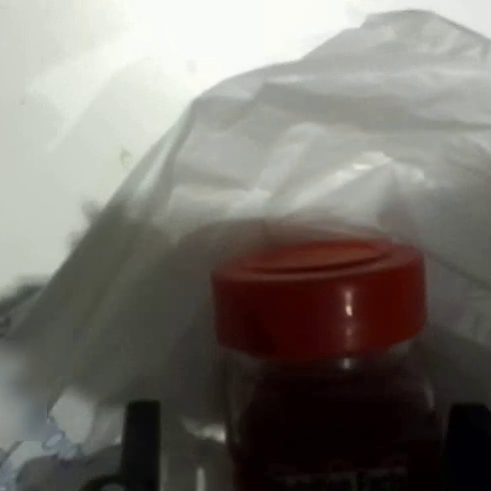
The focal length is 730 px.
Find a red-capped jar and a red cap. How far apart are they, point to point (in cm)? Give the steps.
Red-capped jar: at (334, 429), depth ≈ 13.8 cm
Red cap: at (316, 299), depth ≈ 13.0 cm
Difference in the image plane ≈ 2.5 cm
Depth difference = 13.8 - 13.0 = 0.8 cm
Total distance = √(difference in the image plane² + depth difference²) = √(2.5² + 0.8²) = 2.6 cm
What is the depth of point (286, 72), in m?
0.165
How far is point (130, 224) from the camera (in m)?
0.168
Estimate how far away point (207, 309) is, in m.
0.167
